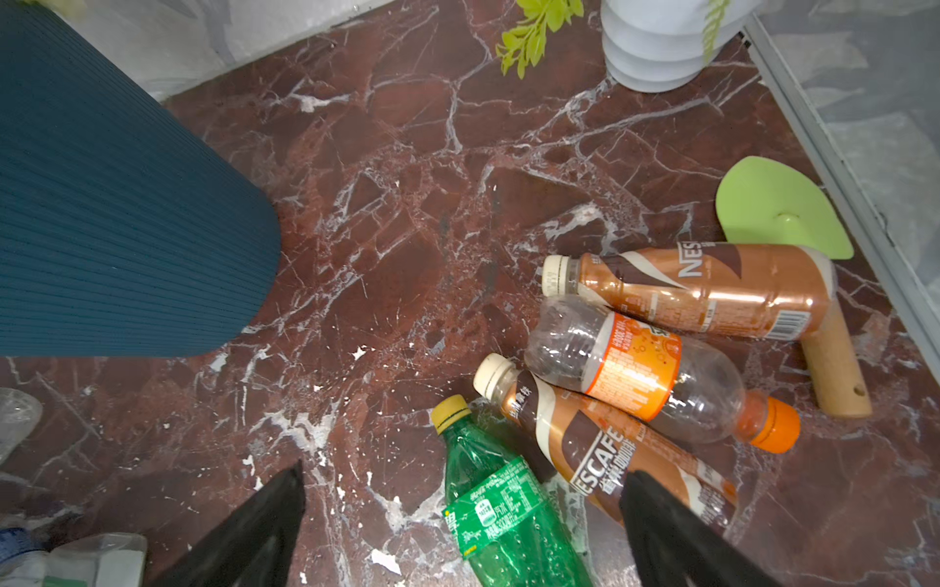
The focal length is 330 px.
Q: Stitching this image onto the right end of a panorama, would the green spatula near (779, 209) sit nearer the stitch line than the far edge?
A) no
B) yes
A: A
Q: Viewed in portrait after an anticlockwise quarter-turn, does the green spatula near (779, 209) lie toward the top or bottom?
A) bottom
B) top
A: B
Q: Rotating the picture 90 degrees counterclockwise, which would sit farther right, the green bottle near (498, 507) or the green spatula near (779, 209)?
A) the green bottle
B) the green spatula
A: A
